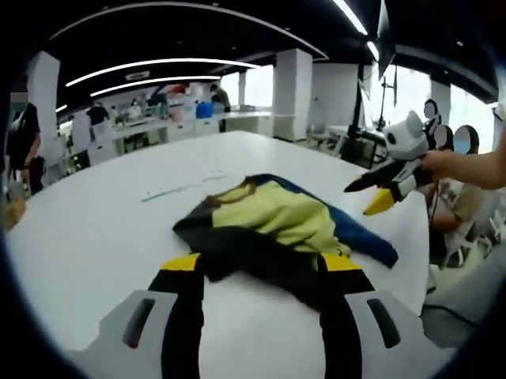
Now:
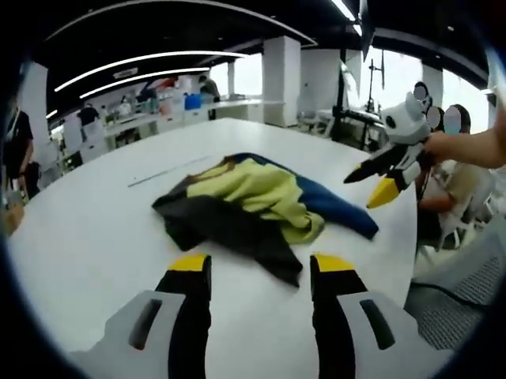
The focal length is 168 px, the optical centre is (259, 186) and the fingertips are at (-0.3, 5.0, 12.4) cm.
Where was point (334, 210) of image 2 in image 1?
[360, 240]
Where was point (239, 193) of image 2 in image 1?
[274, 224]
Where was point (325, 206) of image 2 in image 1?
[352, 236]
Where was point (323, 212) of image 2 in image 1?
[350, 241]
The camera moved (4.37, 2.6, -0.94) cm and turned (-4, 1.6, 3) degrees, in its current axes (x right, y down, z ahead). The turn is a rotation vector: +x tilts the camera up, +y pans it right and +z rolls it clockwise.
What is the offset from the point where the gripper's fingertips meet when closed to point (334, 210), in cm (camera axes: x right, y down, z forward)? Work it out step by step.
Match in image 1: (360, 240)
Lens distortion: too large to triangulate
Depth ≈ 24.9 cm
Right of the camera ≈ 12.0 cm
Down from the camera ≈ 3.9 cm
From the fingertips = (right, down, depth) - fingertips = (12.0, 3.9, 24.9) - (-0.3, 5.0, 12.4) = (12.3, -1.1, 12.5) cm
Between the fingers? no
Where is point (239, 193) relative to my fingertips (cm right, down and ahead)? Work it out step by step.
Match in image 1: (274, 224)
Lens distortion: small
With the camera's turn undone = (274, 224) rotated by (4, -1.6, -3) degrees = (271, 211)
Shift in x = 271 - 239 = 32 px
Pixels from centre = 271 - 259 = 12 px
Depth = (focal length × move right - pixels from centre × move ahead) / shift = (168 × 4.37 - 12 × (-0.94)) / 32 = (734.16 - (-11.28)) / 32 = 745.44 / 32 = 23.3 cm
Right of the camera = (x - centre x) × depth / focal length = (239 - 259) × 23.3 / 168 = -2.8 cm
Down from the camera = (y - centre y) × depth / focal length = (193 - 186) × 23.3 / 168 = 1.0 cm
From the fingertips = (right, down, depth) - fingertips = (-2.8, 1.0, 23.3) - (-0.3, 5.0, 12.4) = (-2.5, -4.0, 10.9) cm
Between the fingers? no
